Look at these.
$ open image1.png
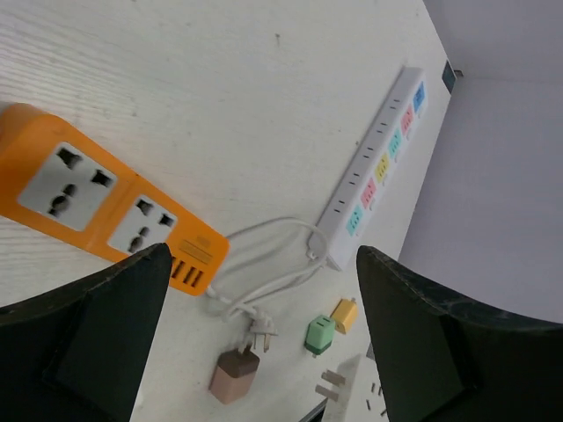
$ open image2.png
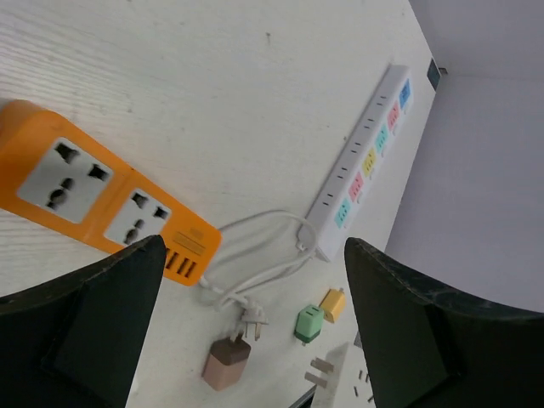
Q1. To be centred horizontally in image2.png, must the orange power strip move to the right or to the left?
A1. Right.

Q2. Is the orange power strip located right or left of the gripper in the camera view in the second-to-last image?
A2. Left.

